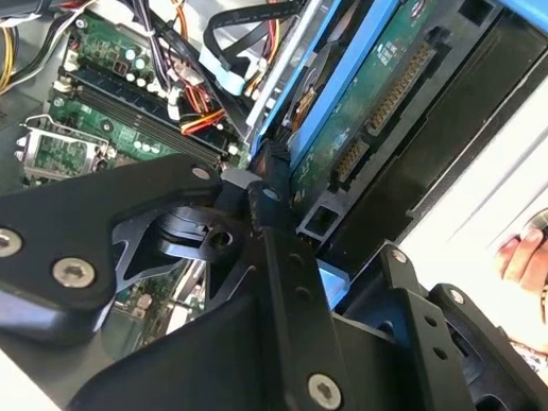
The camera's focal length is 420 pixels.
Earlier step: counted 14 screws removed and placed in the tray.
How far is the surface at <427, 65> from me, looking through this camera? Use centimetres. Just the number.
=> 10.5
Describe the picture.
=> A black gripper reaches over the open inside of a computer, with green circuit boards, coloured wires and blue parts in view, and a person's hand at the right edge.
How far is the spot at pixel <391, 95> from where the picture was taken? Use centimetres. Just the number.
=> 11.1
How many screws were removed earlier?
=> 14 screws
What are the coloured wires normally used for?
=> Carrying power or signals
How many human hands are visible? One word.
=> One
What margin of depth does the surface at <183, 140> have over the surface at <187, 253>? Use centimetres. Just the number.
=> 25.9
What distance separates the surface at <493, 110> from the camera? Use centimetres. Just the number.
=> 10.6
